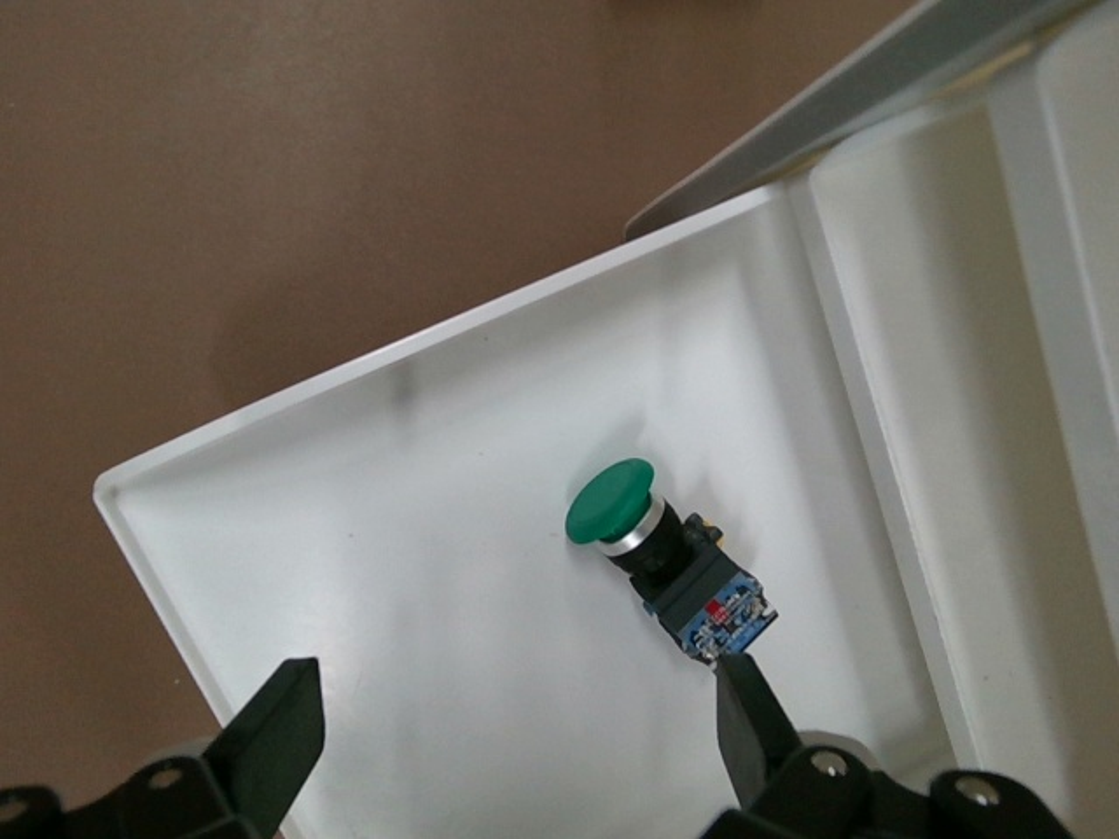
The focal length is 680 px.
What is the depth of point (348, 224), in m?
0.306
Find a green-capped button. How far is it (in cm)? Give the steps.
Position in the image: (614, 504)
Edges: (574, 542), (651, 466)
Size in pixels = sqrt((651 - 574)^2 + (542 - 466)^2) = 108 px
True size ≈ 3.8 cm
Depth = focal length * true size / size in pixels = 680 * 3.8 / 108 = 23.9 cm
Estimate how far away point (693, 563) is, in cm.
23.9
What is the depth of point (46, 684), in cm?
30.5
